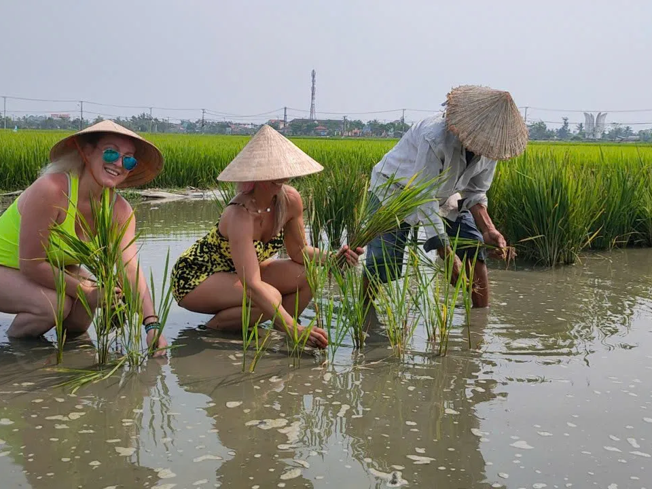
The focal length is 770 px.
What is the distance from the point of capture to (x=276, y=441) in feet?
7.60

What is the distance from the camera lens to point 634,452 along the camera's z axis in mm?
2298

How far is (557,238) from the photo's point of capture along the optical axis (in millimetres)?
5261

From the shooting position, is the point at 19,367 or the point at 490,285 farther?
the point at 490,285

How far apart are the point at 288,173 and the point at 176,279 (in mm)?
859

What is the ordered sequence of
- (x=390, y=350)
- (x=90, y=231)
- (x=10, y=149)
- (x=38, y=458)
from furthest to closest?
(x=10, y=149), (x=390, y=350), (x=90, y=231), (x=38, y=458)

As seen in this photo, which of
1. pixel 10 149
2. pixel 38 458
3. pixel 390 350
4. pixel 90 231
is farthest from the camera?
pixel 10 149

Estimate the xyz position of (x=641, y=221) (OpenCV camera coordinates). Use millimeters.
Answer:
(2514, -182, 6285)

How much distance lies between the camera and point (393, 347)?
319 centimetres

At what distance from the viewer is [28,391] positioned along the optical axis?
264 cm

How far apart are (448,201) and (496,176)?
2.34 meters

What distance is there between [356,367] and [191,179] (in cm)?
789

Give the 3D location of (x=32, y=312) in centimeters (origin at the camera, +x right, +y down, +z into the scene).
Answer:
(-121, 28, 315)

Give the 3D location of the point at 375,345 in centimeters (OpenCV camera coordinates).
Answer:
(22, 44, 340)

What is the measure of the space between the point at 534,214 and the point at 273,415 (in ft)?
11.0

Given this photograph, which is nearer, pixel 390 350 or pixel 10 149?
pixel 390 350

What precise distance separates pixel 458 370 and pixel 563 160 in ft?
11.3

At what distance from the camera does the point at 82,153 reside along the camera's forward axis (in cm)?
301

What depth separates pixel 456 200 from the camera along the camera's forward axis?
3.91 m

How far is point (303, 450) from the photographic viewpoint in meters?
2.26

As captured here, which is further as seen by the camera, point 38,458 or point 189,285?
point 189,285

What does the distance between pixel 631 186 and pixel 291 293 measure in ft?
11.6

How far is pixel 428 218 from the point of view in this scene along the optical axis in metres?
3.24
